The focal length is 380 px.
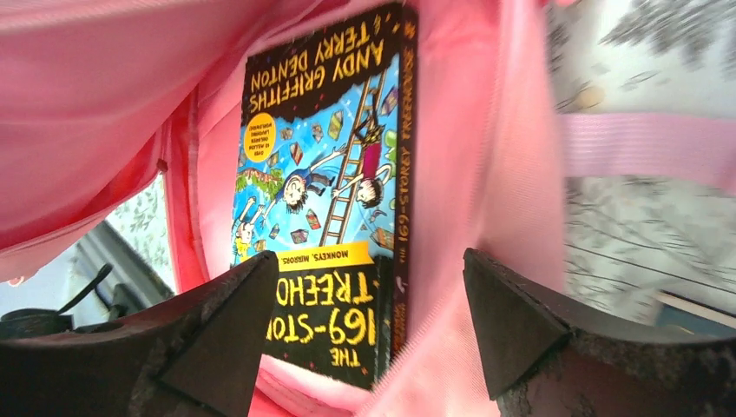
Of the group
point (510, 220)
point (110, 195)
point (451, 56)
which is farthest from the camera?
point (110, 195)

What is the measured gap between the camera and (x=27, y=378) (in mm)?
47

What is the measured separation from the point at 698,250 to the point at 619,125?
6.2 centimetres

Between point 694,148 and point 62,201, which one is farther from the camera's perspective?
point 62,201

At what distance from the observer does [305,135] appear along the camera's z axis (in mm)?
207

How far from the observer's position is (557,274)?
14.5cm

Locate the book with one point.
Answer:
[334, 201]

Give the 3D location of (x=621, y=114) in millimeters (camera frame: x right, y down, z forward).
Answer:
(116, -46, 172)

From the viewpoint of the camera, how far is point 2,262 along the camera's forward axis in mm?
208

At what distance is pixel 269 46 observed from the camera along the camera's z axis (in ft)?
0.751

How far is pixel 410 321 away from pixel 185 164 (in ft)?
0.745

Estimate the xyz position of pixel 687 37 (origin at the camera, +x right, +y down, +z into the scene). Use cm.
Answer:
(13.5, -7.5, 15.9)

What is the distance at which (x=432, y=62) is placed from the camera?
179 mm

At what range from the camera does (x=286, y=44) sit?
22.0 cm

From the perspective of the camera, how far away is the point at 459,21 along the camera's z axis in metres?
0.174

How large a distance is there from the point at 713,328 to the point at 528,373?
0.378ft

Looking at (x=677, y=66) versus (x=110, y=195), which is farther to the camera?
(x=110, y=195)

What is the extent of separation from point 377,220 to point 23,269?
8.61 inches
